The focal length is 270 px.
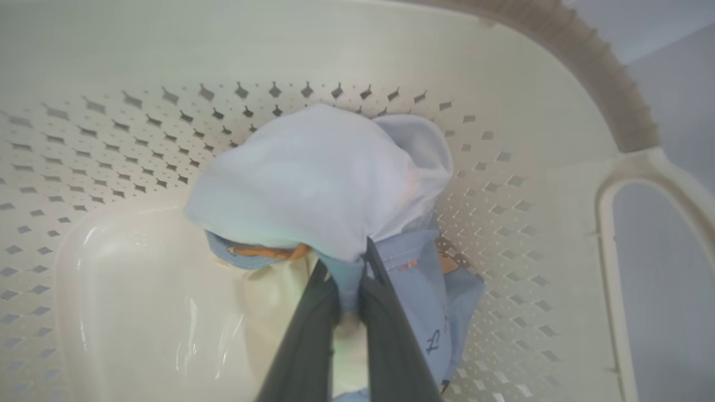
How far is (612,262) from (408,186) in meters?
0.082

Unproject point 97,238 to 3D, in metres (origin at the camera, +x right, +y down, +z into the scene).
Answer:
(-0.165, 0.028, 0.167)

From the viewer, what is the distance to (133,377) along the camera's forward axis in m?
0.172

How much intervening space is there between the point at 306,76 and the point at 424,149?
5.2 cm

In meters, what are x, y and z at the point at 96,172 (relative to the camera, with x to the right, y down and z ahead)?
(-0.123, -0.011, 0.125)

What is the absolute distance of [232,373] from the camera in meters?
0.183

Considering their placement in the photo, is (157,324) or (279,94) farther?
(157,324)

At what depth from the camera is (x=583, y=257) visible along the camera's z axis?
0.107 m

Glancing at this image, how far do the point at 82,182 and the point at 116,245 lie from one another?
0.064 metres

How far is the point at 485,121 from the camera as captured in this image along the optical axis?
11.0cm

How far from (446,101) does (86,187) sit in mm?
176

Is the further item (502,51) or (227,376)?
(227,376)

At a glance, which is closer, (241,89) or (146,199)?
(241,89)

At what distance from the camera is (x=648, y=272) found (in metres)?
0.296

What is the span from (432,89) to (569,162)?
6.1 cm

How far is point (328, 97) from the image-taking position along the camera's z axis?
0.100m

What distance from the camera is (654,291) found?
0.966 ft

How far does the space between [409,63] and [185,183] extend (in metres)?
0.143

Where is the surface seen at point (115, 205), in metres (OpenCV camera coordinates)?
(-0.144, 0.007, 0.159)

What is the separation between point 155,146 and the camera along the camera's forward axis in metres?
0.124

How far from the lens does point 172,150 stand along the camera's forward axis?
0.127 m
